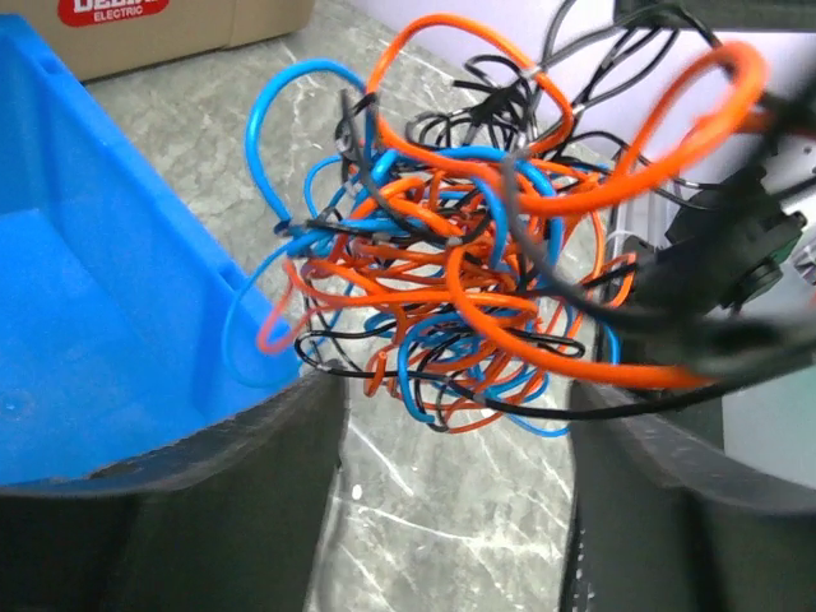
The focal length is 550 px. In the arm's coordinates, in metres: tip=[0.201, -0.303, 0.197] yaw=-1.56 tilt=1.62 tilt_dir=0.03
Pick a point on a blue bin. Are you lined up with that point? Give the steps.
Blue bin: pixel (92, 283)
Where the gripper would land if it went straight down: (321, 569)
Gap right in the image ≈ -0.157 m
Gap up in the image ≈ 0.127 m
Image right, in the arm's axes = (cos(yaw), sin(yaw)) = (cos(-1.56), sin(-1.56)) = (0.011, -1.000)
Image up, in the arm's axes = (-sin(yaw), cos(yaw)) = (1.000, 0.011)
Move = gap right * image right + gap up * image up = -0.157 * (0.011, -1.000) + 0.127 * (1.000, 0.011) = (0.125, 0.158) m
New position = tip + move = (0.201, -0.303) + (0.125, 0.158) = (0.326, -0.145) m
Distance to move = sqrt(0.125^2 + 0.158^2) = 0.201 m
Lined up (within 0.02 m)? 0.201 >= 0.02, so no
